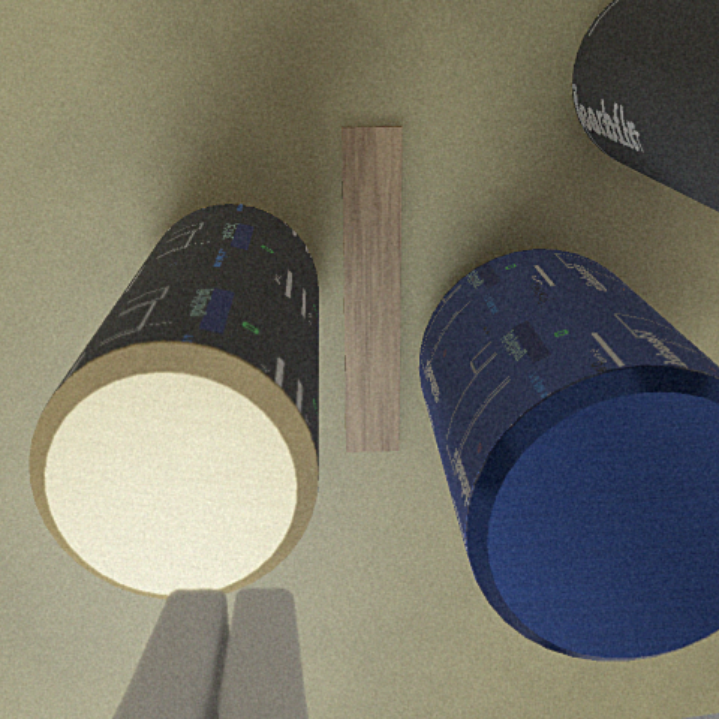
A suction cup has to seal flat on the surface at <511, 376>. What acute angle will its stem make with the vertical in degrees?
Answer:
90
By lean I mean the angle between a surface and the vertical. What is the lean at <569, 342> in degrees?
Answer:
0
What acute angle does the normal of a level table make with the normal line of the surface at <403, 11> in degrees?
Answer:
0
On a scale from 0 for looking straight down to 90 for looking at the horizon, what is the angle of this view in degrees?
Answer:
21
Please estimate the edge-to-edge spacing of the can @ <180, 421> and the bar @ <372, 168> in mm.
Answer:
8
